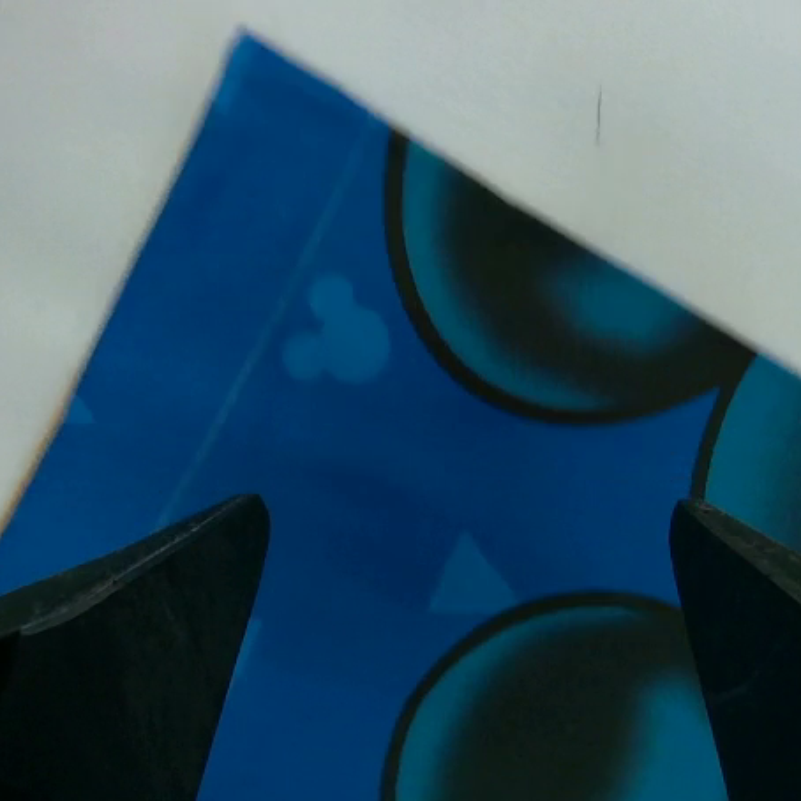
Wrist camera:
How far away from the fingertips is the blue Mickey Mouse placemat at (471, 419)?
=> 0.082 m.
